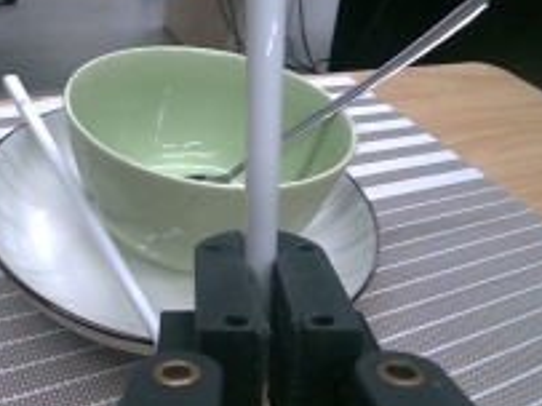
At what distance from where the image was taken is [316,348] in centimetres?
7.8

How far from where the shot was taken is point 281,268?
0.096 meters

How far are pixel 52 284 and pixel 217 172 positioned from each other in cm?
10.1

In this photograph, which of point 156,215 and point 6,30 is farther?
point 6,30

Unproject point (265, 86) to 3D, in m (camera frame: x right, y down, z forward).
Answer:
(-0.001, -0.019, 0.097)

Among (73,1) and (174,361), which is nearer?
(174,361)

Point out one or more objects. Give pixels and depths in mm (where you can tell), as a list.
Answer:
- white dark-rimmed plate (30, 220): 251 mm
- long white chopstick (268, 89): 97 mm
- metal spoon (391, 60)
- green bowl (164, 129): 287 mm

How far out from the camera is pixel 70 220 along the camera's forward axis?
0.865 feet

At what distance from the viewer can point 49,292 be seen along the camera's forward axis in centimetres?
21.8

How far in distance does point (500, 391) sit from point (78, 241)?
0.193 metres

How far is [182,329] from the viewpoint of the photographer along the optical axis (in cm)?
8.7

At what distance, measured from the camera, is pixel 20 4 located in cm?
195.0

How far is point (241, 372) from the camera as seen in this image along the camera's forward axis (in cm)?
7.8

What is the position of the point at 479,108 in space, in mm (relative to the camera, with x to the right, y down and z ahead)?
(162, -74, 491)

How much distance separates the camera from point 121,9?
210.5 cm

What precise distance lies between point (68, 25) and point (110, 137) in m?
1.830

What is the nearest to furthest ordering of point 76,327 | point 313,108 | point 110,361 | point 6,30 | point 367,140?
1. point 76,327
2. point 110,361
3. point 313,108
4. point 367,140
5. point 6,30

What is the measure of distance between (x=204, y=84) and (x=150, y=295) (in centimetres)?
11.2
